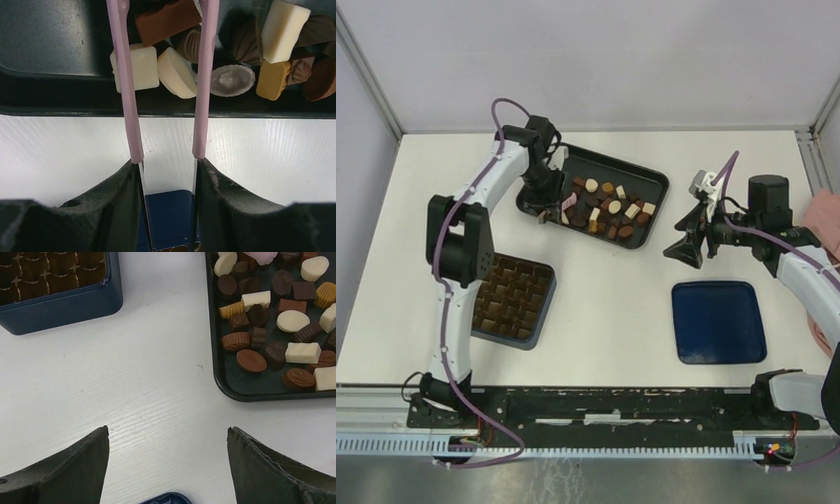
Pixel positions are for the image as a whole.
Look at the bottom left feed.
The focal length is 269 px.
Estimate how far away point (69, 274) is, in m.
0.366
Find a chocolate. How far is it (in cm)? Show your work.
Position in the image: (281, 320)
Opposite edges: (276, 321), (309, 321)
Apparent size = 309 - 276 = 33 px
Actual size ≈ 3.9 cm
Distance = focal length * actual size / apparent size = 269 * 3.9 / 33 = 31.8 cm
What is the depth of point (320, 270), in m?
0.344
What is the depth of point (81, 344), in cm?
38.1
